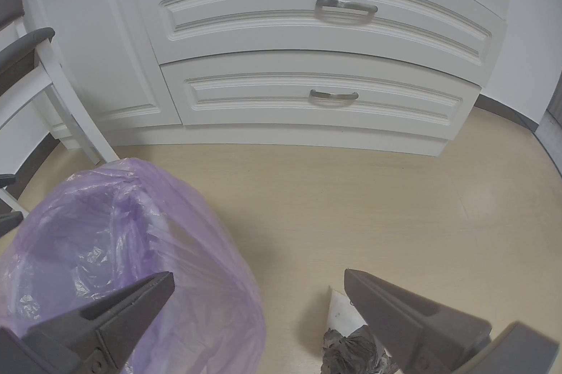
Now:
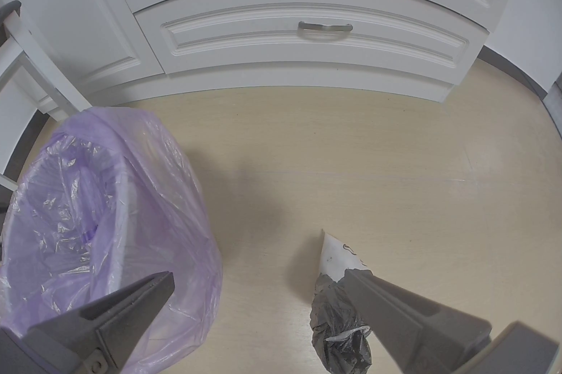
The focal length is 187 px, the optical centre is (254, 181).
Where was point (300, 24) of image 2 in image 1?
[312, 92]
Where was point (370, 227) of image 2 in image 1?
hidden
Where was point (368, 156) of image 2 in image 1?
[371, 214]
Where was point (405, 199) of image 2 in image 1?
[406, 253]
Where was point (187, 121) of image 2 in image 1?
[200, 173]
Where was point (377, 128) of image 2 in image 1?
[378, 186]
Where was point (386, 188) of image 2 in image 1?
[389, 245]
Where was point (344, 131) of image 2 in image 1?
[349, 190]
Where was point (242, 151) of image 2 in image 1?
[253, 207]
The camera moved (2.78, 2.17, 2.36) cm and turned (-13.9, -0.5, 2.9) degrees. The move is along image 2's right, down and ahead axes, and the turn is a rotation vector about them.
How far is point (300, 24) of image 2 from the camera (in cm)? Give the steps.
Match in image 1: (312, 92)
Lens distortion: too large to triangulate
Estimated depth ≈ 29.8 cm
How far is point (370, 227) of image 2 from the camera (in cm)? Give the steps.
Match in image 1: hidden, so can't triangulate
Estimated depth ≈ 29.0 cm
